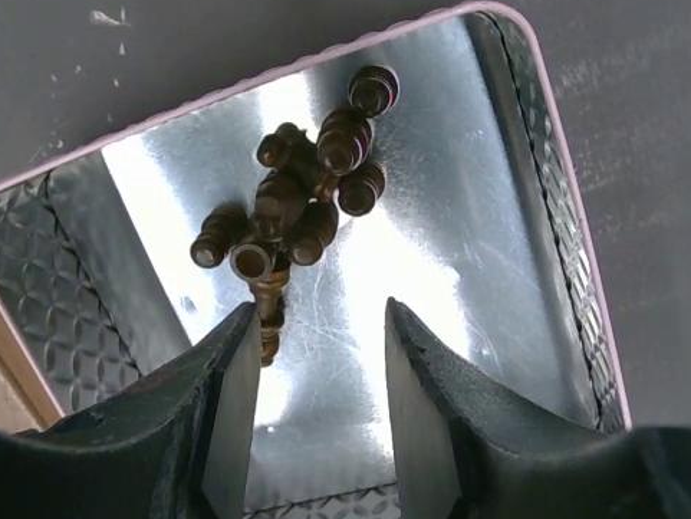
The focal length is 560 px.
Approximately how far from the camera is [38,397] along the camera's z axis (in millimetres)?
223

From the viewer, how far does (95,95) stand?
19.4 centimetres

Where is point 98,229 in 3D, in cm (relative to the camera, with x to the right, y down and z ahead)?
(-9.4, -1.1, 21.1)

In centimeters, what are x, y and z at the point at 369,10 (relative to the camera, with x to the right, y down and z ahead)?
(0.8, -7.9, 17.6)

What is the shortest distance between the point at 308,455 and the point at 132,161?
139 mm

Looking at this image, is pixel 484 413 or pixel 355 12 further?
pixel 355 12

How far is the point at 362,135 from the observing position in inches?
6.40

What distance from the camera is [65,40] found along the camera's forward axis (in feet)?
0.617

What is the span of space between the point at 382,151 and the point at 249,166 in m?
0.047

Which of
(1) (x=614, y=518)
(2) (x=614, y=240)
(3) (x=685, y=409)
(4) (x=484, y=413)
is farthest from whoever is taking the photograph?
(3) (x=685, y=409)

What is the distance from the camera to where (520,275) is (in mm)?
202

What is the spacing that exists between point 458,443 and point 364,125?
123mm

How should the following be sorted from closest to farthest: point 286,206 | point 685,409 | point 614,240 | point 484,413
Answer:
1. point 484,413
2. point 286,206
3. point 614,240
4. point 685,409

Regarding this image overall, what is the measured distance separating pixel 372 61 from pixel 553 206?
0.075 m

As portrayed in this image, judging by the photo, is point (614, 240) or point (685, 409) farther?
point (685, 409)

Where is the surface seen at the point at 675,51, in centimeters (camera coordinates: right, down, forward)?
(10.3, -6.5, 17.2)

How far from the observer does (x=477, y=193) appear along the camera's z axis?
0.192m

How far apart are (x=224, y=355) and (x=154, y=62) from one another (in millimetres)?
128

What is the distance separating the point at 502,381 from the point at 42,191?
0.612ft

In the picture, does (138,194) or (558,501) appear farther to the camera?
(138,194)

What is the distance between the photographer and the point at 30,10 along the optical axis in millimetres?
185

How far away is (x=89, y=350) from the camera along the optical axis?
20.9cm

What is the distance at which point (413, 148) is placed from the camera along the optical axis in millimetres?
189
